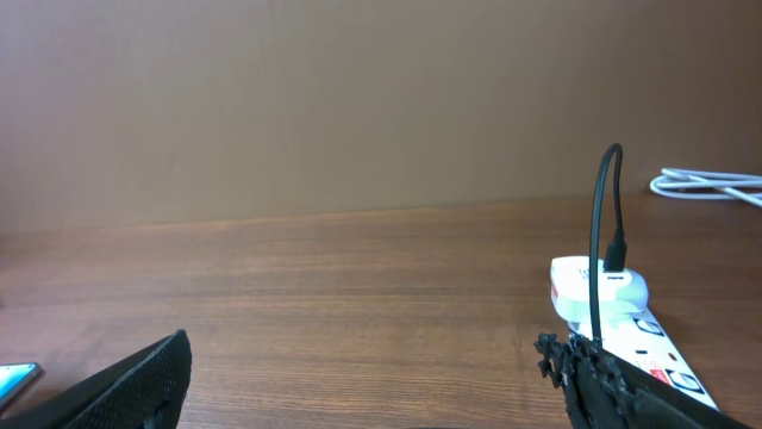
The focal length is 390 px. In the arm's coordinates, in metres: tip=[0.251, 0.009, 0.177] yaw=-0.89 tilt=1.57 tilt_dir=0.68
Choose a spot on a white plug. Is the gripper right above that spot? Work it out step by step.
White plug: pixel (623, 290)
Going straight down, the gripper lands: below the picture
Offset right in the picture ≈ 0.181 m
Offset up in the picture ≈ 0.187 m
Picture right, in the arm's axes = (cos(yaw), sin(yaw)) = (cos(-0.89), sin(-0.89)) = (0.629, -0.777)
Picture up, in the arm's axes = (-sin(yaw), cos(yaw)) = (0.777, 0.629)
Move = offset right × picture right + offset up × picture up = 0.181 × (0.629, -0.777) + 0.187 × (0.777, 0.629) = (0.259, -0.023) m
New position = tip + move = (0.251, 0.009) + (0.259, -0.023) = (0.510, -0.014) m
Length of the move = √(0.259² + (-0.023)²) = 0.260 m
Lined up (within 0.02 m)? 0.260 ≥ 0.02, so no
